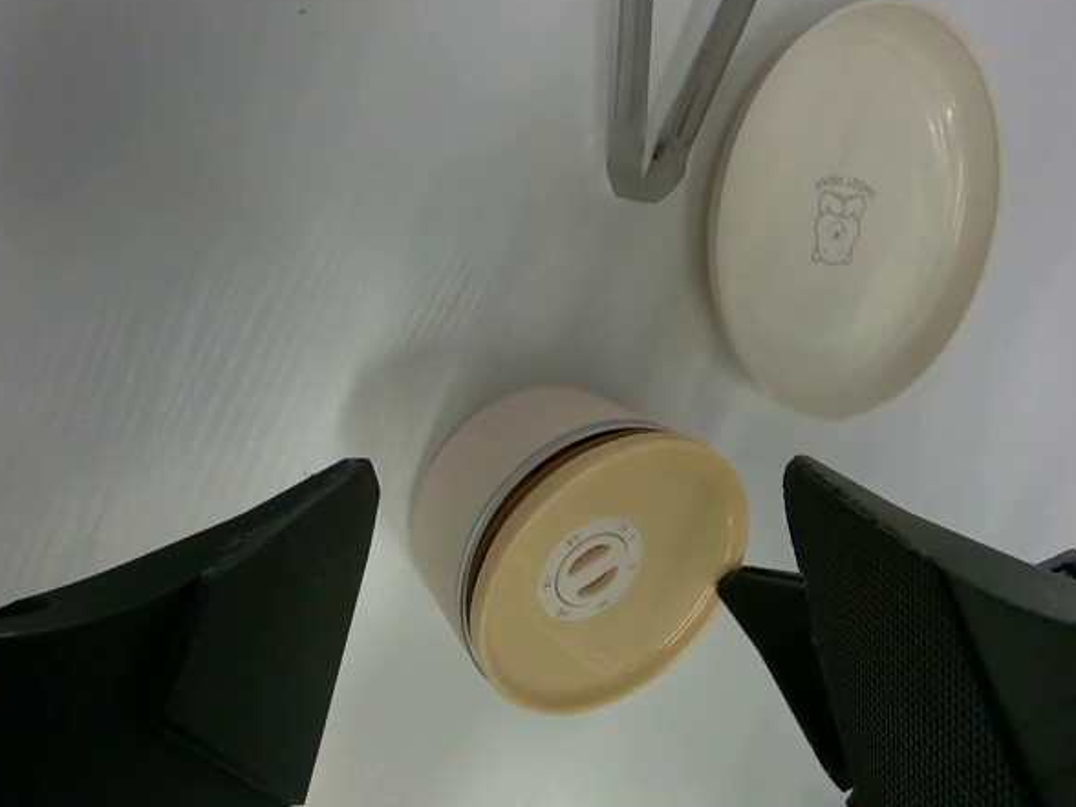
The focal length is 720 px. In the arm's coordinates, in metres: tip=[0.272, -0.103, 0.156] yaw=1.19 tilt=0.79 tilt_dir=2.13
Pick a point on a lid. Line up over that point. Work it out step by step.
Lid: at (602, 570)
Where the gripper would land: (383, 352)
Error right in the picture ~ 0.055 m
Error up in the picture ~ -0.073 m
Picture right, in the arm's axes = (cos(yaw), sin(yaw)) = (cos(1.19), sin(1.19)) = (0.372, 0.928)
Picture up, in the arm's axes = (-sin(yaw), cos(yaw)) = (-0.928, 0.372)
Move = error right * picture right + error up * picture up = 0.055 * (0.372, 0.928) + (-0.073) * (-0.928, 0.372) = (0.088, 0.024) m
Target = tip + move = (0.272, -0.103) + (0.088, 0.024) = (0.360, -0.079) m
Length of the move = sqrt(0.088**2 + 0.024**2) = 0.091 m
Lined up already (within 0.02 m)? 0.091 >= 0.02, so no
